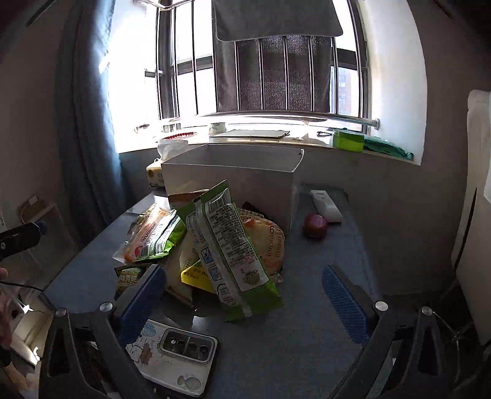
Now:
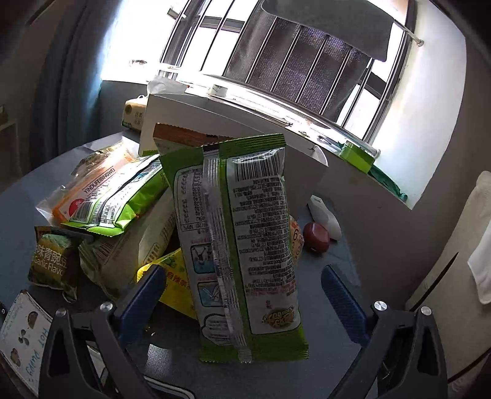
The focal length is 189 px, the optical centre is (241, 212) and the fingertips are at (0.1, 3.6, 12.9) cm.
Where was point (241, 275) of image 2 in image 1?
[225, 258]
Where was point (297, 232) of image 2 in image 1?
[273, 227]
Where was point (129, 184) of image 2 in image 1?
[167, 229]
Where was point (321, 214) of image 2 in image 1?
[321, 204]
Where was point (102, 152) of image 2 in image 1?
[144, 214]
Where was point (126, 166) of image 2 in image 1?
[162, 219]
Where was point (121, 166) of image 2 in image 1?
[159, 219]
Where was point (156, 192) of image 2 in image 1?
[183, 230]
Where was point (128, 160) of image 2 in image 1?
[163, 215]
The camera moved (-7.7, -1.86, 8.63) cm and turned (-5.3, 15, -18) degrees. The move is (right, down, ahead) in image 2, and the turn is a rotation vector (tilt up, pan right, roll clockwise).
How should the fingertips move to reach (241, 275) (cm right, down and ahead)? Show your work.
Same point in image 1: (225, 258)
Lens distortion: small
With the camera's turn undone = (225, 258) rotated by (5.3, -15, 18) degrees = (163, 227)
Shift in x = 163 − 241 = -78 px
Pixels from centre = 163 − 241 = -78 px
Depth = (focal length × move right − pixels from centre × move ahead) ÷ shift = (189 × (-7.7) − (-78) × 8.63) ÷ (-78) = (-1455.3 − (-673.14)) ÷ (-78) = -782.16 ÷ (-78) = 10.0 cm
Right of the camera = (x − centre x) × depth ÷ focal length = (241 − 241) × 10.0 ÷ 189 = 0.0 cm
Down from the camera = (y − centre y) × depth ÷ focal length = (275 − 212) × 10.0 ÷ 189 = 3.3 cm
From the fingertips = (right, down, depth) − fingertips = (0.0, 3.3, 10.0) − (0.1, 3.6, 12.9) = (-0.1, -0.3, -2.9) cm
Between the fingers? maybe
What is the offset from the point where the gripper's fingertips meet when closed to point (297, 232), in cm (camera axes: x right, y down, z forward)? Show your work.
Same point in image 1: (273, 227)
Lens distortion: small
With the camera's turn undone = (273, 227) rotated by (5.3, -15, 18) degrees = (221, 211)
Shift in x = 221 − 297 = -76 px
Pixels from centre = 221 − 241 = -20 px
Depth = (focal length × move right − pixels from centre × move ahead) ÷ shift = (189 × (-7.7) − (-20) × 8.63) ÷ (-76) = (-1455.3 − (-172.6)) ÷ (-76) = -1282.7 ÷ (-76) = 16.9 cm
Right of the camera ≈ 5.2 cm
Down from the camera ≈ 1.9 cm
From the fingertips = (right, down, depth) − fingertips = (5.2, 1.9, 16.9) − (0.1, 3.6, 12.9) = (5.1, -1.7, 4.0) cm
Between the fingers? no
